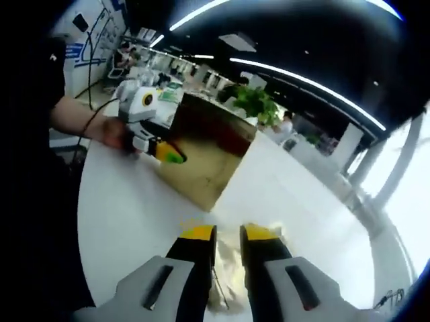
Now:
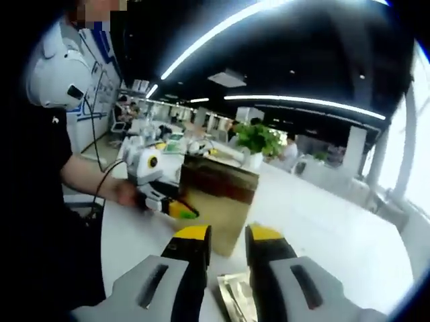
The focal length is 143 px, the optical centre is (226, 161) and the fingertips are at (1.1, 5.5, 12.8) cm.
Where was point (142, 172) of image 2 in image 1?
[134, 109]
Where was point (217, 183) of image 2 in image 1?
[212, 127]
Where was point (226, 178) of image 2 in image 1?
[223, 124]
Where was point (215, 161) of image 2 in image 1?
[213, 105]
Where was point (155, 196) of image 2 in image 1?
[144, 135]
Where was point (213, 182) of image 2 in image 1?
[208, 126]
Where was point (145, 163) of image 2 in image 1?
[140, 99]
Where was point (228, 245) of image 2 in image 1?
[209, 198]
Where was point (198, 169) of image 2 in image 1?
[195, 109]
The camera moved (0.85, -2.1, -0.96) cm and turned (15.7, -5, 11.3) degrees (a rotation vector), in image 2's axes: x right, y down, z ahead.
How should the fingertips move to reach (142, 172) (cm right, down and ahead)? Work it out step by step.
Same point in image 1: (134, 109)
Lens distortion: too large to triangulate
Depth by eye ≈ 24.4 cm
Right of the camera ≈ -16.5 cm
Down from the camera ≈ 2.2 cm
Offset = (right, down, depth) − fingertips = (-16.5, 2.2, 24.4) − (1.1, 5.5, 12.8) = (-17.6, -3.3, 11.6) cm
Between the fingers? no
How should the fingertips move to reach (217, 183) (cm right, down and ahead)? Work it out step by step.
Same point in image 1: (212, 127)
Lens distortion: too large to triangulate
Depth by eye ≈ 21.0 cm
Right of the camera = (x − centre x) × depth ÷ focal length = (217 − 226) × 21.0 ÷ 143 = -1.3 cm
Down from the camera = (y − centre y) × depth ÷ focal length = (183 − 161) × 21.0 ÷ 143 = 3.2 cm
Offset = (right, down, depth) − fingertips = (-1.3, 3.2, 21.0) − (1.1, 5.5, 12.8) = (-2.4, -2.3, 8.2) cm
Between the fingers? no
